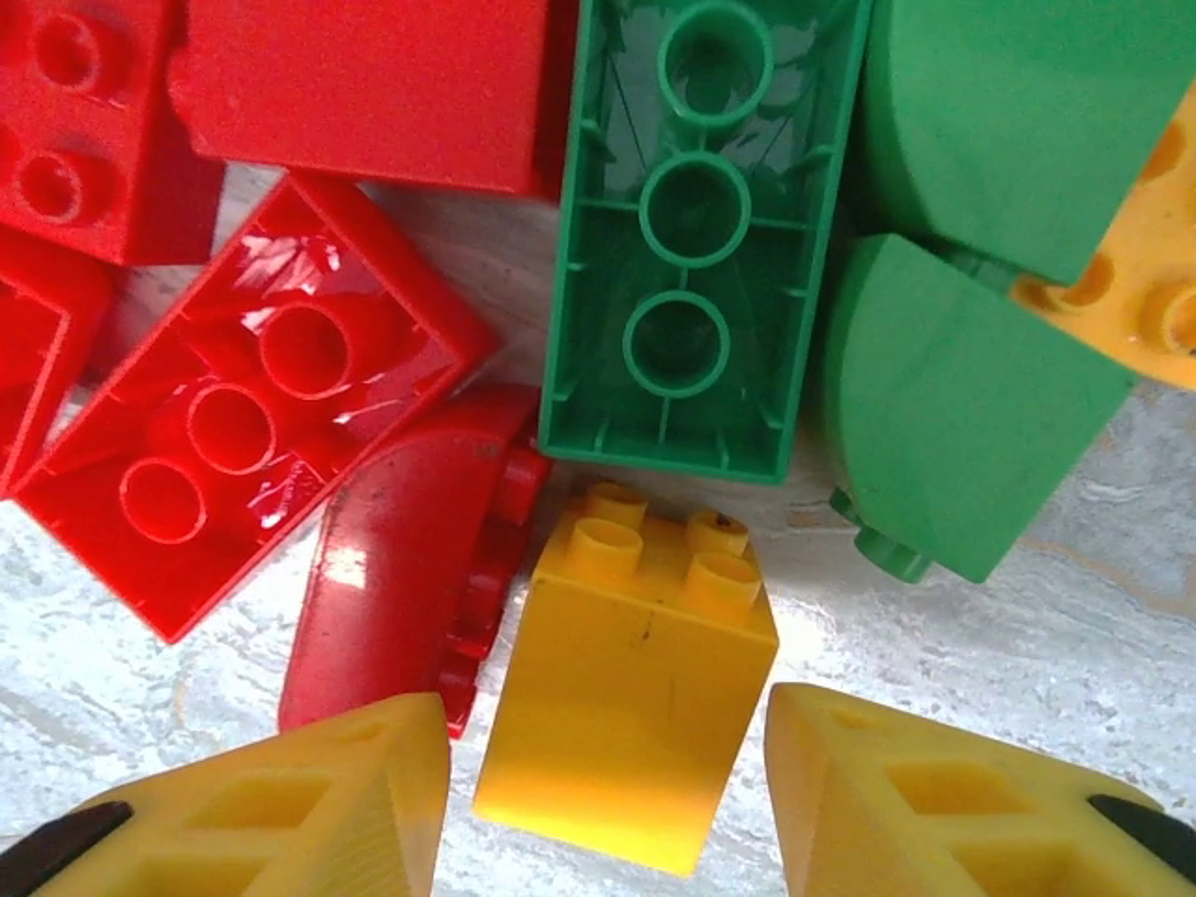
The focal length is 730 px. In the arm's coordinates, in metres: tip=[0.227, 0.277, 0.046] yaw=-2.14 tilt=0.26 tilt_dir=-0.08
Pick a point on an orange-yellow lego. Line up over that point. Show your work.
Orange-yellow lego: pixel (1131, 307)
Going straight down, the gripper lands at: (608, 725)
Gap right in the image ≈ 0.066 m
Gap up in the image ≈ 0.051 m
Image right, in the arm's axes = (cos(yaw), sin(yaw)) = (cos(-2.14), sin(-2.14)) = (-0.539, -0.842)
Image up, in the arm's axes = (-sin(yaw), cos(yaw)) = (0.842, -0.539)
Move = gap right × image right + gap up × image up = 0.066 × (-0.539, -0.842) + 0.051 × (0.842, -0.539) = (0.007, -0.083) m
Target = tip + move = (0.227, 0.277) + (0.007, -0.083) = (0.234, 0.194) m
Length of the move = √(0.007² + (-0.083)²) = 0.083 m
Lined up to begin with (within 0.02 m)? 0.083 ≥ 0.02, so no
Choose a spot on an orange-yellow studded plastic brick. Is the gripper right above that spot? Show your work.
Orange-yellow studded plastic brick: pixel (645, 645)
Going straight down, the gripper lands at: (608, 725)
Gap right in the image ≈ 0.005 m
Gap up in the image ≈ 0.012 m
Image right, in the arm's axes = (cos(yaw), sin(yaw)) = (cos(-2.14), sin(-2.14)) = (-0.539, -0.842)
Image up, in the arm's axes = (-sin(yaw), cos(yaw)) = (0.842, -0.539)
Move = gap right × image right + gap up × image up = 0.005 × (-0.539, -0.842) + 0.012 × (0.842, -0.539) = (0.007, -0.011) m
Target = tip + move = (0.227, 0.277) + (0.007, -0.011) = (0.234, 0.266) m
Length of the move = √(0.007² + (-0.011)²) = 0.013 m
Lined up (within 0.02 m)? 0.013 < 0.02, so yes
